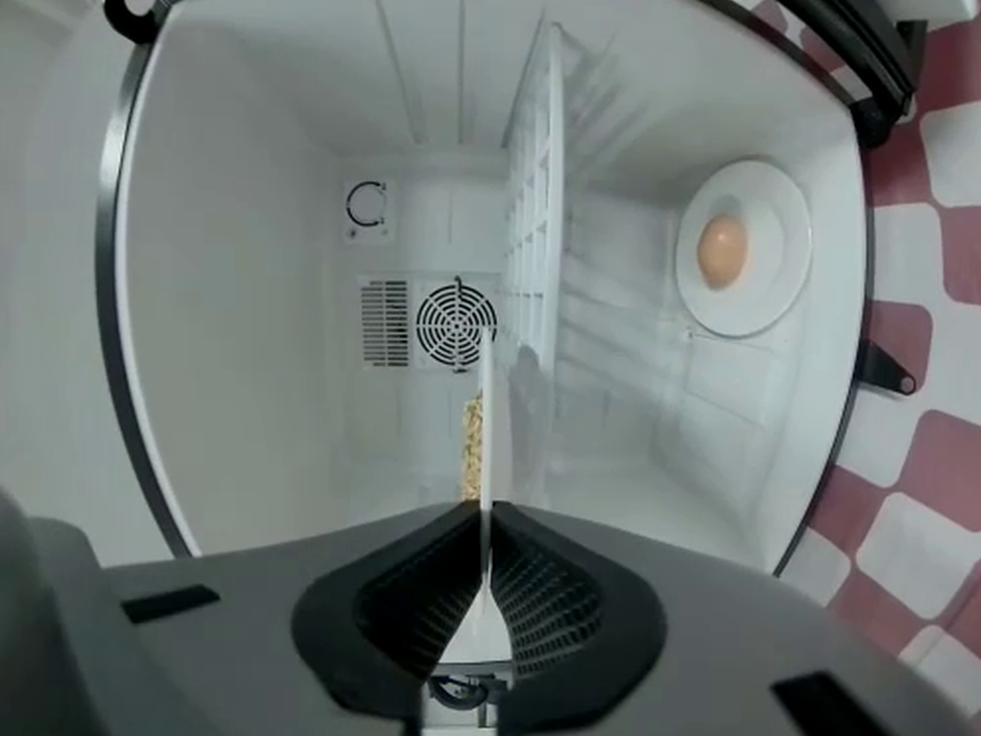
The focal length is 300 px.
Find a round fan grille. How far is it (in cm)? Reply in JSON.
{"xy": [455, 311], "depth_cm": 28.6}
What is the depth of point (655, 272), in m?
0.313
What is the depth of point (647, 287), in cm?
31.6
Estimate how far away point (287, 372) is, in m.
0.216
